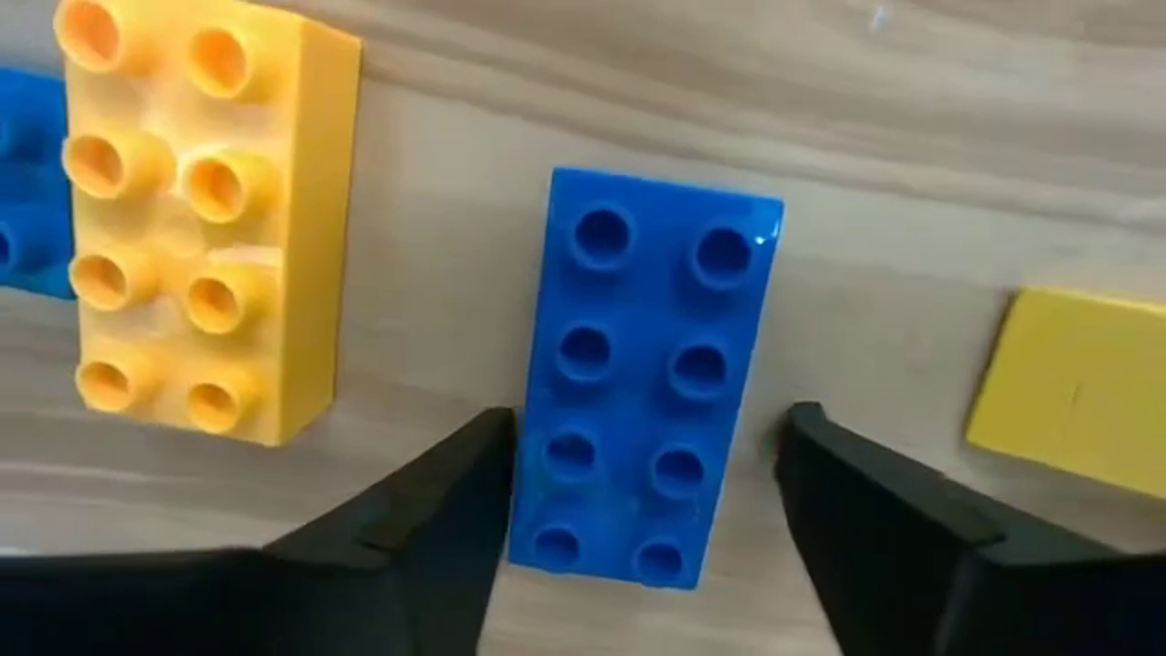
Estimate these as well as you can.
[request] How wide should I open the fingers to get around the long blue block @ (642, 376)? [meters] Number only.
[reply] 0.031
[request] Based on this photo, what's the distance between the long yellow block @ (199, 219) and the long blue block @ (642, 376)? [meters] Number only.
[reply] 0.067
